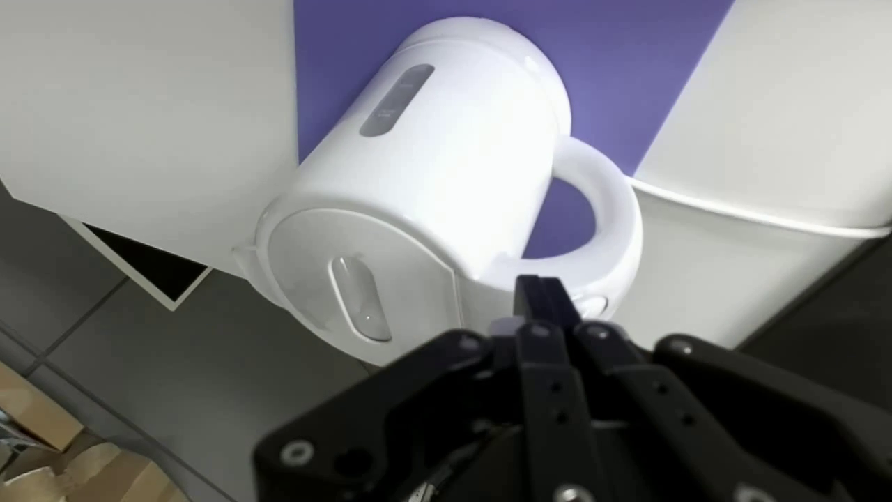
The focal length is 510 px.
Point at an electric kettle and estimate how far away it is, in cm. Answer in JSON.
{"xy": [446, 168], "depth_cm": 22.4}
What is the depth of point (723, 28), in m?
0.282
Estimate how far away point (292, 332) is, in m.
1.669
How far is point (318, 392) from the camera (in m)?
1.732
